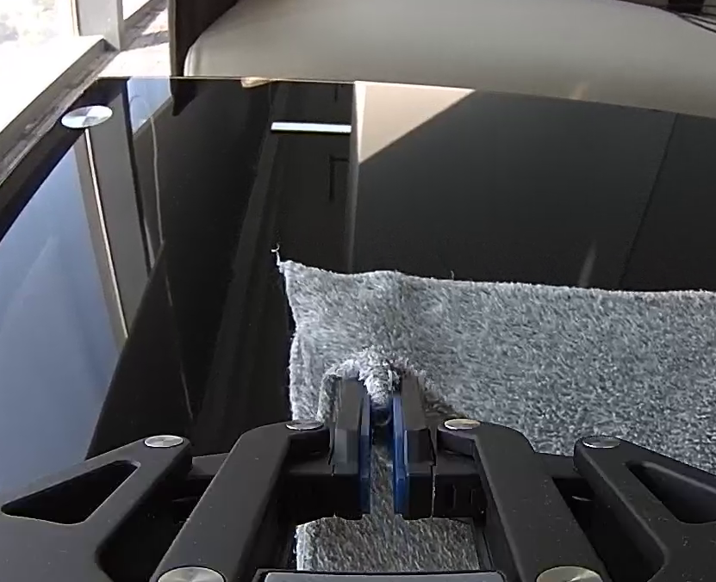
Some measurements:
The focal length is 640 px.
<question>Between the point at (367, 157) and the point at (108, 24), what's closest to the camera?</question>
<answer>the point at (367, 157)</answer>
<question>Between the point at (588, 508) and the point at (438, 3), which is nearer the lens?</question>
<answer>the point at (588, 508)</answer>
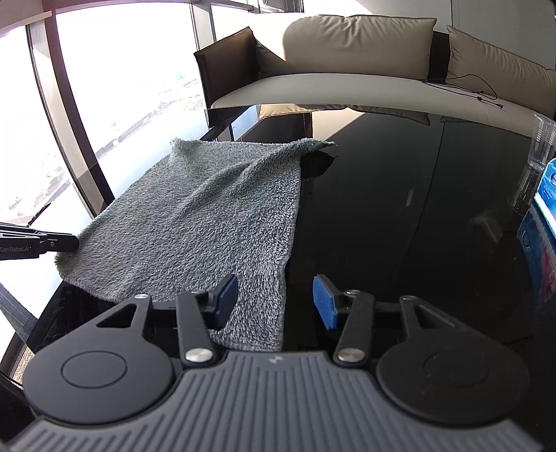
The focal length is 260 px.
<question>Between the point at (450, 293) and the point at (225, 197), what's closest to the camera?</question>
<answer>the point at (450, 293)</answer>
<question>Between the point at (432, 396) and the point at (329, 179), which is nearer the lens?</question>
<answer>the point at (432, 396)</answer>
